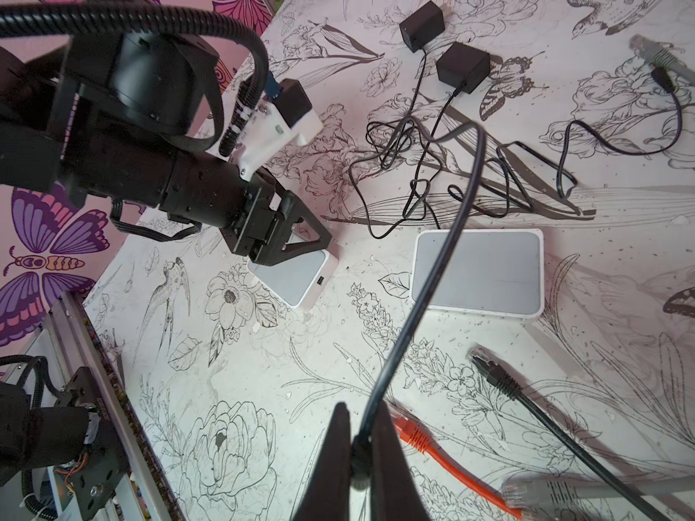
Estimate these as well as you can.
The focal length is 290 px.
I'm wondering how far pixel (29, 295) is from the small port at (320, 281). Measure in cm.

61.1

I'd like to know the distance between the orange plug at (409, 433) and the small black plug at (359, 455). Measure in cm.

18.3

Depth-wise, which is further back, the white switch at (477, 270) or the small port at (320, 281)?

small port

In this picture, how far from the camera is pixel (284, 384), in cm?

31.4

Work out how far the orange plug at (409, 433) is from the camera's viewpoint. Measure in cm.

23.6

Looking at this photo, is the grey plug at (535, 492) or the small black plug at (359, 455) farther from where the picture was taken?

grey plug

